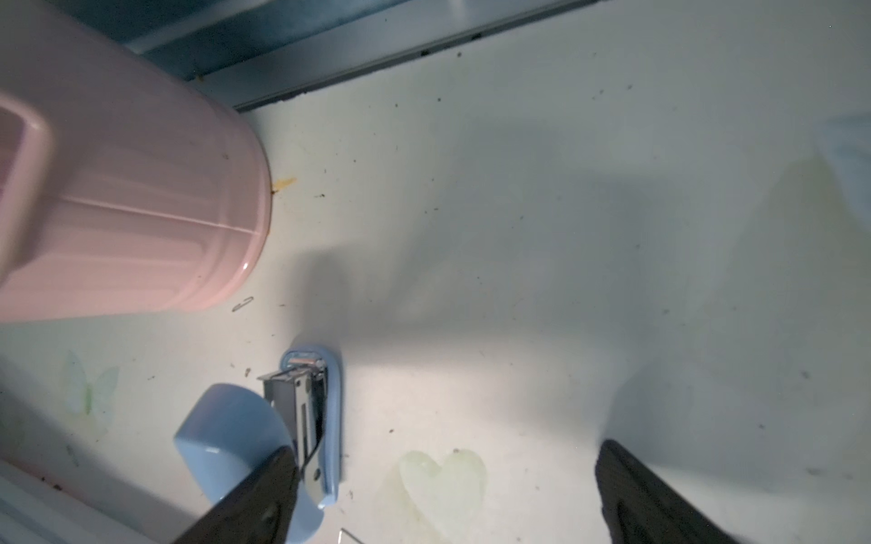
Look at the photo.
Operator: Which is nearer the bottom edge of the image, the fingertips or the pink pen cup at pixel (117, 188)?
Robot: the fingertips
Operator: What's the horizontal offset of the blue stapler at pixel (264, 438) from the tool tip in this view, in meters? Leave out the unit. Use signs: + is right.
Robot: -0.049
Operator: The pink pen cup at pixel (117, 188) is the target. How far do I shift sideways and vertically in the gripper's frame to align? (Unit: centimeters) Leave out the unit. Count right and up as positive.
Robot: -8.4, 7.3
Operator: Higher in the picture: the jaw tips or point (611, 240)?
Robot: point (611, 240)
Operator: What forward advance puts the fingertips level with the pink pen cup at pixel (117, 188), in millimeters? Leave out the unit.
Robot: 17
